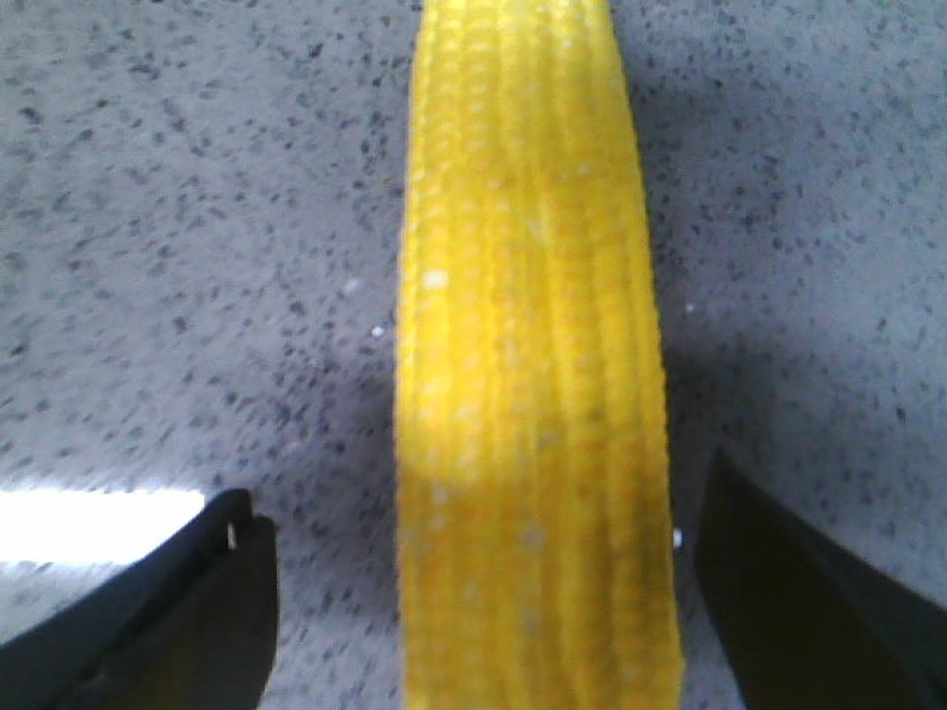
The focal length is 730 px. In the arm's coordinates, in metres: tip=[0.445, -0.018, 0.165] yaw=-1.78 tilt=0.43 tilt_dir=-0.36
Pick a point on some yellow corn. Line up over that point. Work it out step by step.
Yellow corn: pixel (534, 518)
Where the gripper would land: (487, 537)
Error right in the picture ≈ 0.008 m
Error up in the picture ≈ 0.003 m
Picture right, in the arm's axes = (cos(yaw), sin(yaw)) = (cos(-1.78), sin(-1.78)) = (-0.208, -0.978)
Picture up, in the arm's axes = (-sin(yaw), cos(yaw)) = (0.978, -0.208)
Move = error right × picture right + error up × picture up = 0.008 × (-0.208, -0.978) + 0.003 × (0.978, -0.208) = (0.001, -0.008) m
Goal = tip + move = (0.445, -0.018) + (0.001, -0.008) = (0.446, -0.026) m
Length of the move = √(0.001² + (-0.008)²) = 0.008 m
Lined up before moving (within 0.02 m)? 0.008 < 0.02, so yes
